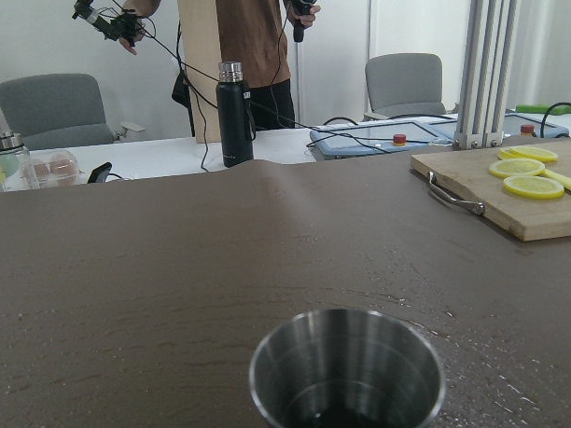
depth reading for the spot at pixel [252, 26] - 138.3 cm.
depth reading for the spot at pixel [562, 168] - 52.4 cm.
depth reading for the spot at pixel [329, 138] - 107.2 cm.
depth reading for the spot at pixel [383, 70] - 214.7 cm.
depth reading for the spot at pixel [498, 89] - 62.5 cm.
